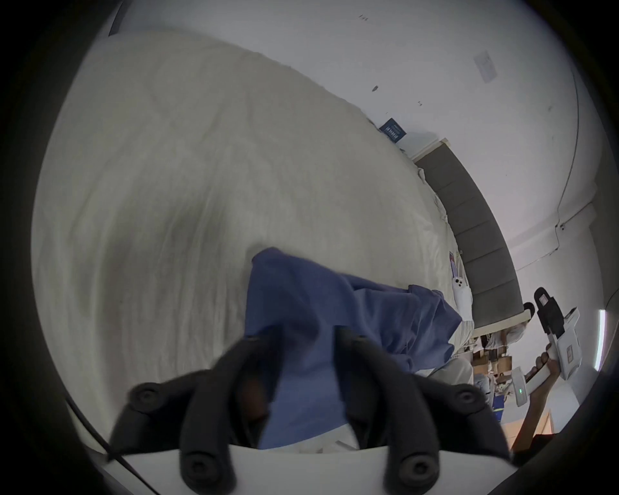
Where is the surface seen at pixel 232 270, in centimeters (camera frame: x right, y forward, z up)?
(-6.2, 13.7, -1.8)

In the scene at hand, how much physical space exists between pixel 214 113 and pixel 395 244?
381 mm

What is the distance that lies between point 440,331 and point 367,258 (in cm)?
22.9

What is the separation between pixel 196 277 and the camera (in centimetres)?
11.7

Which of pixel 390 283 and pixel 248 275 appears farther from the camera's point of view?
pixel 390 283

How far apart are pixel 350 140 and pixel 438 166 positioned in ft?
2.944

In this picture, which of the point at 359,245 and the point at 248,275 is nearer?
the point at 248,275

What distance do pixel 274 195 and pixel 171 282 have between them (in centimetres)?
13.6

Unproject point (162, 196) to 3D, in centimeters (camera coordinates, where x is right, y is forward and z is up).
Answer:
(-12.4, 11.7, 4.3)

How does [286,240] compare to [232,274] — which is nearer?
[232,274]

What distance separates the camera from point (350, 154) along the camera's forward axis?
376 millimetres

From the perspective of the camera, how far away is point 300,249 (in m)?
0.188

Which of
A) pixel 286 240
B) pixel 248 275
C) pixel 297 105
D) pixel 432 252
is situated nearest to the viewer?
pixel 248 275

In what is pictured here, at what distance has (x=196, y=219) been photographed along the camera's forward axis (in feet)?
0.431

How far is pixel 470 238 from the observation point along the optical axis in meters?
0.689

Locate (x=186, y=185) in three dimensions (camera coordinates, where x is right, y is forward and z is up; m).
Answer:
(-0.111, 0.134, 0.056)

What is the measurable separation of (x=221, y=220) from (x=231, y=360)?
0.116 metres

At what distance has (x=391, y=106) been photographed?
0.807 meters

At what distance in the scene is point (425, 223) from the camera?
1.778 ft

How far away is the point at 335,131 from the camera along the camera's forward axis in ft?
1.279

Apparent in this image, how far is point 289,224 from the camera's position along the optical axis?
0.192 meters

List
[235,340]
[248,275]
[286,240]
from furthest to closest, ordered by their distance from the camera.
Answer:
[286,240]
[248,275]
[235,340]

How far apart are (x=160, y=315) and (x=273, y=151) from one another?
0.224 m
